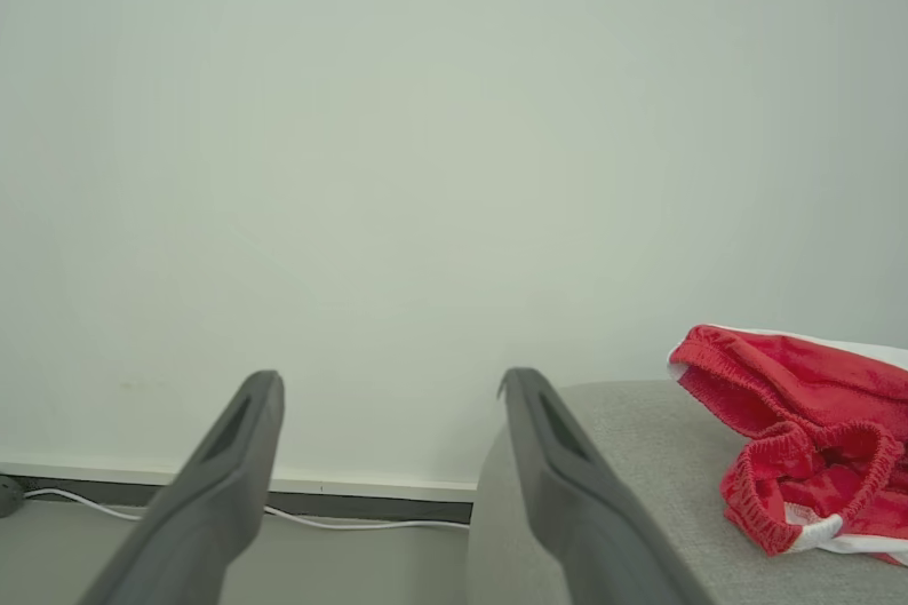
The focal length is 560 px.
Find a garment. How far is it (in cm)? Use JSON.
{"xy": [877, 447], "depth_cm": 30.6}
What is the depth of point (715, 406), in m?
0.38
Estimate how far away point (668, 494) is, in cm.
37.2
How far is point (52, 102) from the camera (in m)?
0.60
